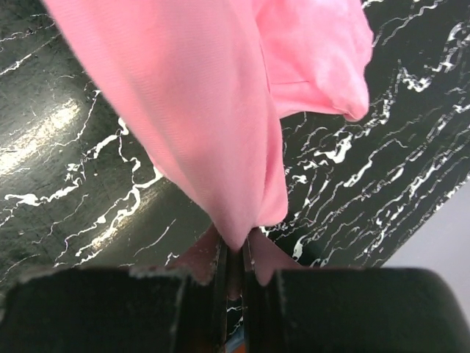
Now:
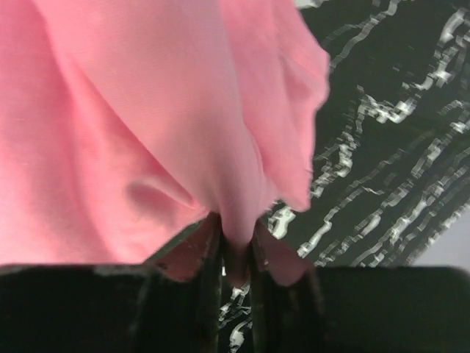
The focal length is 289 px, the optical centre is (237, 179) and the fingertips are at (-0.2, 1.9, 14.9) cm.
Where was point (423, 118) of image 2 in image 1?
[435, 94]
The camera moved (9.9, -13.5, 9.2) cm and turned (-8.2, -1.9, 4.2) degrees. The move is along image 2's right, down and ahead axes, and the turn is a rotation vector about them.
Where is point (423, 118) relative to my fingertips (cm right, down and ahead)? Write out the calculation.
Same point in image 1: (435, 94)
Lens distortion: small
With the camera's turn undone = (435, 94) rotated by (8.2, 1.9, -4.2) degrees = (453, 28)
Disparity in y = 28 - 118 = -90 px
Pixels from centre = 28 - 179 = -151 px
Depth = (focal length * move down - pixels from centre * move ahead) / disparity = (289 * (-13.5) - (-151) * 9.2) / (-90) = (-3901.5 - (-1389.2)) / (-90) = -2512.3 / (-90) = 27.9 cm
Right of the camera ≈ 18.2 cm
Down from the camera ≈ -6.0 cm
From the fingertips = (right, down, depth) - fingertips = (18.2, -6.0, 27.9) - (-0.2, 1.9, 14.9) = (18.4, -7.9, 13.0) cm
Is that point where the fingertips would close? no
